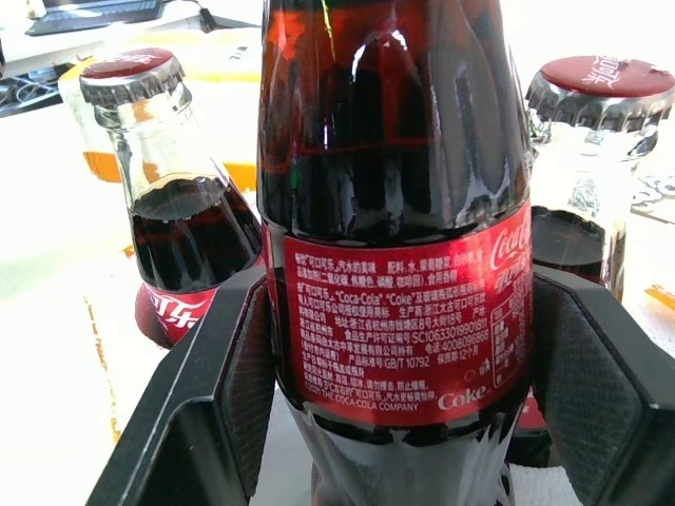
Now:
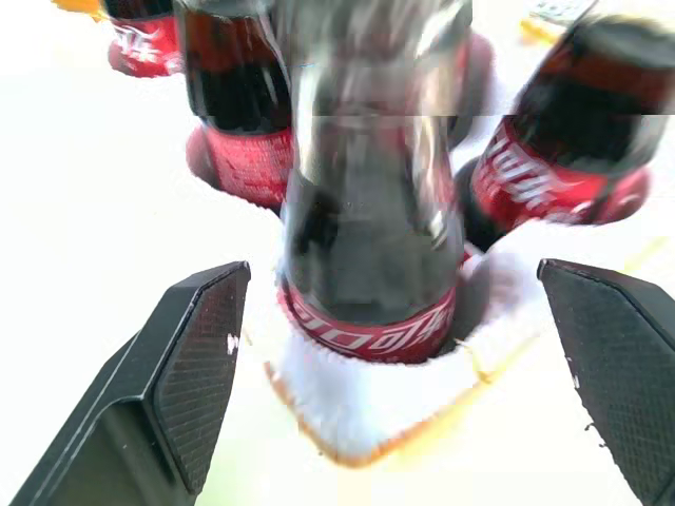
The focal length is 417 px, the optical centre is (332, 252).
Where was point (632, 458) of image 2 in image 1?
on the gripper
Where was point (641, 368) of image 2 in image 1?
on the gripper
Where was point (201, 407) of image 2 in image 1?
on the gripper
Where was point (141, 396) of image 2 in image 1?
on the gripper
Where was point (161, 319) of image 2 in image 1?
on the gripper
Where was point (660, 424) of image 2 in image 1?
on the gripper
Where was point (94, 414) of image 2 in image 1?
on the gripper
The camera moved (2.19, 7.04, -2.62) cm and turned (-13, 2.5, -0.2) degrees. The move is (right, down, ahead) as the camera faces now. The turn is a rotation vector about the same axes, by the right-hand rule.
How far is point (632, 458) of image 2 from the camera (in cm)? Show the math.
In image 1: it moves with the camera, so can't triangulate
Estimated depth: about 6.9 cm
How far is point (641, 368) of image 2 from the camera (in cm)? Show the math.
In image 1: it moves with the camera, so can't triangulate
Estimated depth: about 6.7 cm
